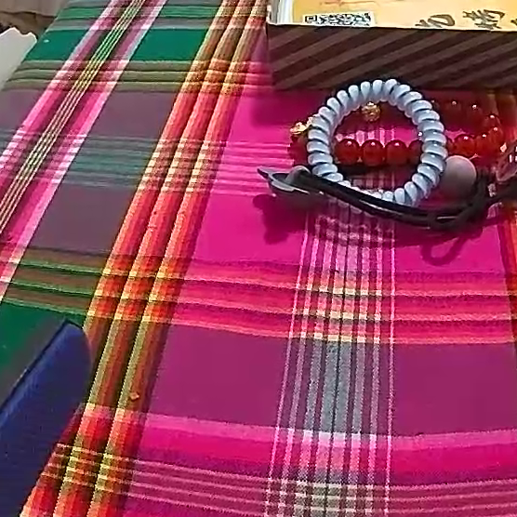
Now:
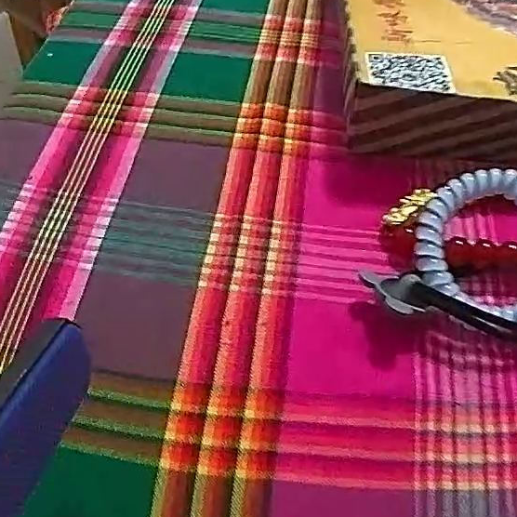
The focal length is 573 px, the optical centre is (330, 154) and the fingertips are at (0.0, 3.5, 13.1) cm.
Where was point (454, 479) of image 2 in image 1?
[325, 331]
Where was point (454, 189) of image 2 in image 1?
[340, 98]
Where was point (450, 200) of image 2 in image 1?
[336, 107]
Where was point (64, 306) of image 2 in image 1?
[35, 210]
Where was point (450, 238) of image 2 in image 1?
[341, 139]
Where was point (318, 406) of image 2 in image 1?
[216, 271]
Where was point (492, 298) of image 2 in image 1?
[381, 188]
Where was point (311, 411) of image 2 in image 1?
[210, 274]
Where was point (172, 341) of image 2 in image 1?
[110, 228]
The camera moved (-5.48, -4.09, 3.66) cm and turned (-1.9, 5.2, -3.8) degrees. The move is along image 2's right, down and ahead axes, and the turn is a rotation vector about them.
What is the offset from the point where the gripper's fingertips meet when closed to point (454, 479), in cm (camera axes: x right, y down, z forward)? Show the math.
Same point in image 1: (325, 331)
Lens distortion: too large to triangulate
Estimated depth ~ 13.7 cm
Right of the camera ~ 3.4 cm
Down from the camera ~ 8.9 cm
Offset = (right, down, depth) - fingertips = (3.4, 8.9, 13.7) - (0.0, 3.5, 13.1) = (3.4, 5.4, 0.6) cm
Would closing now pinch that exact spot? no
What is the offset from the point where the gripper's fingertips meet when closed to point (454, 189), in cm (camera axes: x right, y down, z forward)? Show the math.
Same point in image 1: (340, 98)
Lens distortion: small
With the camera's turn undone = (340, 98) rotated by (1.9, -5.2, 3.8) degrees = (292, 78)
Disparity in x = 292 - 454 = -162 px
Pixels from centre = 292 - 330 = -38 px
Depth = (focal length * move right - pixels from centre * move ahead) / disparity = (573 * (-5.48) - (-38) * 3.66) / (-162) = (-3140.04 - (-139.08)) / (-162) = -3000.96 / (-162) = 18.5 cm
Right of the camera = (x - centre x) * depth / focal length = (454 - 330) * 18.5 / 573 = 4.0 cm
Down from the camera = (y - centre y) * depth / focal length = (189 - 154) * 18.5 / 573 = 1.1 cm
Offset = (right, down, depth) - fingertips = (4.0, 1.1, 18.5) - (0.0, 3.5, 13.1) = (4.0, -2.4, 5.4) cm
Would closing now pinch that exact spot? no
